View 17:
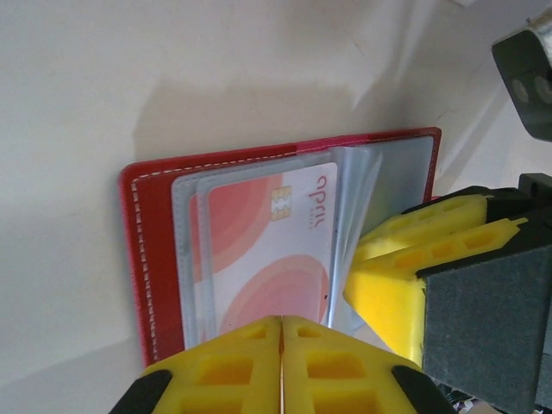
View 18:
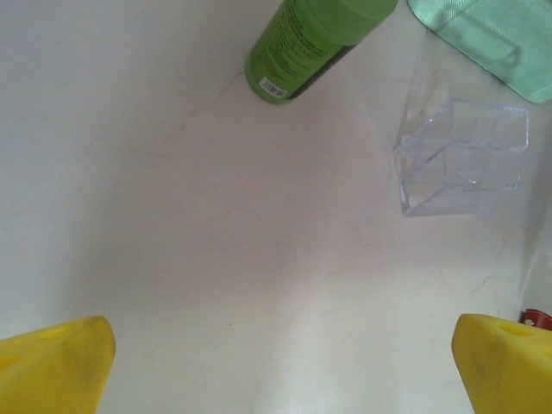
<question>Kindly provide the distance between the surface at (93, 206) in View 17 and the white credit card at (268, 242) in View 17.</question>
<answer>Measured in 3D, the distance from the surface at (93, 206) in View 17 to the white credit card at (268, 242) in View 17 is 2.2 inches.</answer>
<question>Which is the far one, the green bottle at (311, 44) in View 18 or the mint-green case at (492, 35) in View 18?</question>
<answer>Looking at the green bottle at (311, 44) in View 18 and the mint-green case at (492, 35) in View 18, the one further back is the mint-green case.</answer>
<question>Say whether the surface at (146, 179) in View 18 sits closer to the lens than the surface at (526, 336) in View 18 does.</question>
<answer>No</answer>
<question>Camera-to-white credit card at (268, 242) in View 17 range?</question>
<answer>The distance between the camera and the white credit card at (268, 242) in View 17 comes out to 4.6 inches.</answer>
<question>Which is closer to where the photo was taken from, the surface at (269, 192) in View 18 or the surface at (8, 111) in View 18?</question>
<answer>Between the surface at (269, 192) in View 18 and the surface at (8, 111) in View 18, the lens is nearest to the surface at (8, 111) in View 18.</answer>
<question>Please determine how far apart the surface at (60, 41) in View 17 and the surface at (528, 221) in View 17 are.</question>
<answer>The surface at (60, 41) in View 17 and the surface at (528, 221) in View 17 are 5.5 inches apart.</answer>
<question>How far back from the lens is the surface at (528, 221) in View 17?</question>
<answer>The surface at (528, 221) in View 17 appears at a camera distance of 4.3 inches.</answer>
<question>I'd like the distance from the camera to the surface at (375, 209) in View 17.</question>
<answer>The surface at (375, 209) in View 17 lies at roughly 6.2 inches from the camera.</answer>
